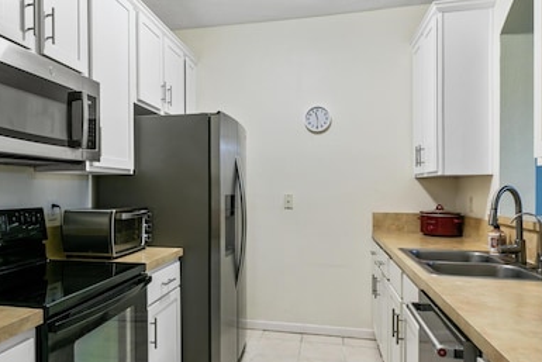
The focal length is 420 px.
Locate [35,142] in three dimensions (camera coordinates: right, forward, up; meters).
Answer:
(-0.89, 1.47, 0.14)

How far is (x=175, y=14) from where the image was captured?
3.33 metres

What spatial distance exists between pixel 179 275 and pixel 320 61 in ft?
6.96

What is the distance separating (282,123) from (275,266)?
47.5 inches

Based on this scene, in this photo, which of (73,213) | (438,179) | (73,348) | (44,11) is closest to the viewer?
(73,348)

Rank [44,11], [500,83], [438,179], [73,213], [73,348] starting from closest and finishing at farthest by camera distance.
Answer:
[73,348]
[44,11]
[73,213]
[500,83]
[438,179]

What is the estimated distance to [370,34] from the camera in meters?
3.45

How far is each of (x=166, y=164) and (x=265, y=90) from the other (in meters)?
1.46

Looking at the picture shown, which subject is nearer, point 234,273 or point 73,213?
point 73,213

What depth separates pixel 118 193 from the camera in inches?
95.5

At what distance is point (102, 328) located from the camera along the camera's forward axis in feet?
4.82

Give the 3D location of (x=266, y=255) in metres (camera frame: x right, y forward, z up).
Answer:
(-0.05, 3.52, -0.63)

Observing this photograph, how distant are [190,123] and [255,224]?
1413 mm

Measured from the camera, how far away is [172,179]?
7.80ft

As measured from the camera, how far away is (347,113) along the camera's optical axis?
11.4 feet

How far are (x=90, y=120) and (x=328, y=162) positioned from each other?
2.10 metres

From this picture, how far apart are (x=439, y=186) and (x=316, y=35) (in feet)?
5.06

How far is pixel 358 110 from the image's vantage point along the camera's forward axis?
3.46 metres

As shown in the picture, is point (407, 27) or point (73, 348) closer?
point (73, 348)

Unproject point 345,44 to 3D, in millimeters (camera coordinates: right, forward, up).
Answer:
(577, 3476, 1099)

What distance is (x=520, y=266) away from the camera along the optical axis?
208 cm

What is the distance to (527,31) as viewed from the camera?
8.39ft
